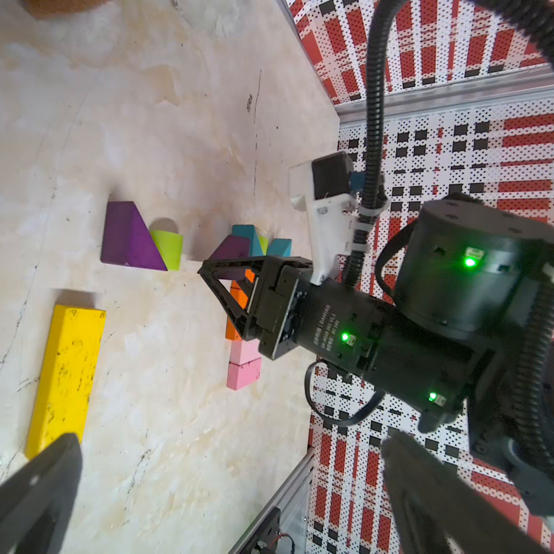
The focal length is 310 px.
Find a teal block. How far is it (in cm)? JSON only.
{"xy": [246, 231], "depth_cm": 35.4}
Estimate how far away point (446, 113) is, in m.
0.625
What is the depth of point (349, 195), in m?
0.231
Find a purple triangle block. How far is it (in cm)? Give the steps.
Position in the image: (129, 249)
Endpoints: (133, 266), (140, 214)
Size in pixels = √((140 − 133)² + (266 − 214)²) = 52 px
Actual size ≈ 3.4 cm
Depth = focal length × actual size ÷ size in pixels = 310 × 3.4 ÷ 52 = 20.3 cm
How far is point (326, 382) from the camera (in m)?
0.717
